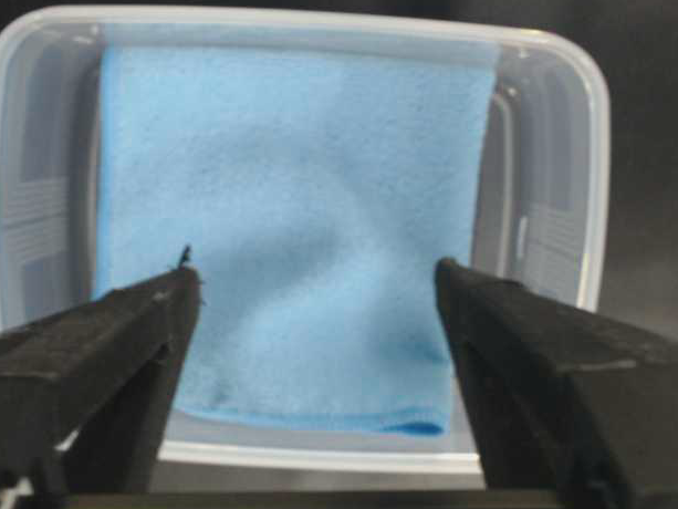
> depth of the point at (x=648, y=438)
Maybe 90 millimetres.
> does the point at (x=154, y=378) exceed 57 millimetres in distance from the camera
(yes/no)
yes
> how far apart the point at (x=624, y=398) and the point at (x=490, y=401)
Close to 46 millimetres.
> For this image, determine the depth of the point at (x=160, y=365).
About 139 millimetres.
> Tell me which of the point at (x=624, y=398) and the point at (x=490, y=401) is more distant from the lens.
The point at (x=490, y=401) is more distant.
